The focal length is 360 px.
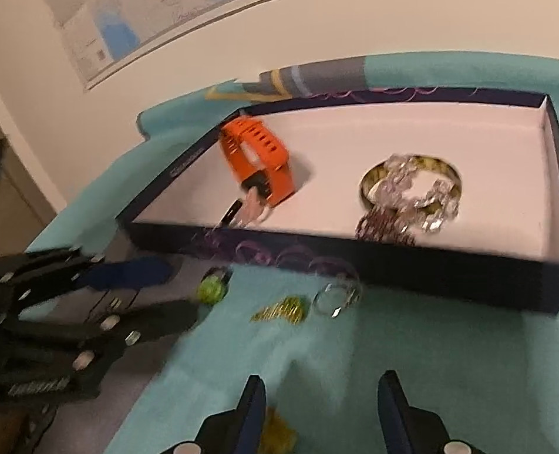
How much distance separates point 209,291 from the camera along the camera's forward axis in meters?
0.198

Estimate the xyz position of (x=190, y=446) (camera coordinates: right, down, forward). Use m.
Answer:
(-0.023, 0.050, 0.072)

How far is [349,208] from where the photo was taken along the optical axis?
219 millimetres

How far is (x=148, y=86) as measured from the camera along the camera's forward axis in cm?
58.2

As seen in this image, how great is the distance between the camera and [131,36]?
1.704 feet

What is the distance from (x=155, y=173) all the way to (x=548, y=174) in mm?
393

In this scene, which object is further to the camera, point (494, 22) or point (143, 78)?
point (143, 78)

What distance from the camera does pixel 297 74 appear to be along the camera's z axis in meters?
0.401

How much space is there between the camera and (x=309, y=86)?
39.8cm

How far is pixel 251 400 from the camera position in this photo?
0.324 ft

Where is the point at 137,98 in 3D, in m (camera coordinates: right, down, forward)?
(-0.270, -0.251, 0.620)

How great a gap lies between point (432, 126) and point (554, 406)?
0.230 metres

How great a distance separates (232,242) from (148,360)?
0.082m

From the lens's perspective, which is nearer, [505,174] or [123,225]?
[505,174]

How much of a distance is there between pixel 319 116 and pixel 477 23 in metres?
0.182

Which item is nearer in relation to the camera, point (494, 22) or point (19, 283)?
point (19, 283)

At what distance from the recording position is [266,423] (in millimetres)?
122
